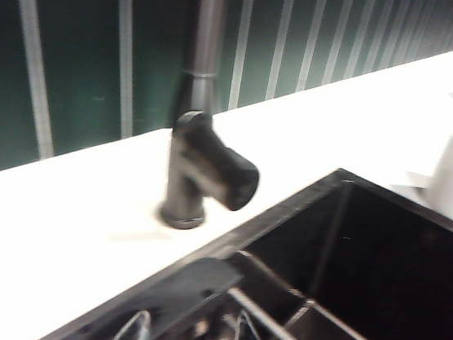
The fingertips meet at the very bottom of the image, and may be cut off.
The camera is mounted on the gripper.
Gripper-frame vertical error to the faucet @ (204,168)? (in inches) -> 1.6 in down
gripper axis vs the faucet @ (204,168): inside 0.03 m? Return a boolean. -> False
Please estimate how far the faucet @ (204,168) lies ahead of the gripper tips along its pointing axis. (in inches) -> About 6.6 in
